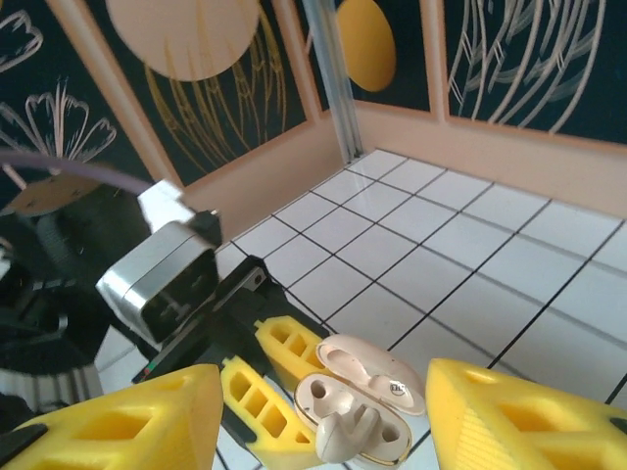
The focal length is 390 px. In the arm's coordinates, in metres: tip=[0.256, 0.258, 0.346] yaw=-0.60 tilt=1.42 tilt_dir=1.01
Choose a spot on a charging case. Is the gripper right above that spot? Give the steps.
Charging case: at (368, 379)
Going straight down, the gripper lands: below the picture
Offset right in the picture ≈ 0.003 m
Offset up in the picture ≈ 0.048 m
Picture right, in the arm's axes = (cos(yaw), sin(yaw)) = (cos(-0.60), sin(-0.60)) = (0.825, -0.565)
Picture up, in the arm's axes = (-sin(yaw), cos(yaw)) = (0.565, 0.825)
Move = offset right · picture right + offset up · picture up = 0.003 · (0.825, -0.565) + 0.048 · (0.565, 0.825) = (0.030, 0.038) m
Goal = tip + move = (0.256, 0.258) + (0.030, 0.038) = (0.286, 0.296) m
Distance to move = √(0.030² + 0.038²) = 0.048 m
Lined up (within 0.02 m)? 0.048 ≥ 0.02, so no
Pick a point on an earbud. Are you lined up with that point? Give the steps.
Earbud: at (338, 445)
Going straight down, the gripper lands: below the picture
Offset right in the picture ≈ -0.011 m
Offset up in the picture ≈ 0.018 m
Picture right, in the arm's axes = (cos(yaw), sin(yaw)) = (cos(-0.60), sin(-0.60)) = (0.825, -0.565)
Picture up, in the arm's axes = (-sin(yaw), cos(yaw)) = (0.565, 0.825)
Move = offset right · picture right + offset up · picture up = -0.011 · (0.825, -0.565) + 0.018 · (0.565, 0.825) = (0.001, 0.021) m
Goal = tip + move = (0.256, 0.258) + (0.001, 0.021) = (0.257, 0.279) m
Distance to move = √(0.001² + 0.021²) = 0.021 m
Lined up (within 0.02 m)? 0.021 ≥ 0.02, so no
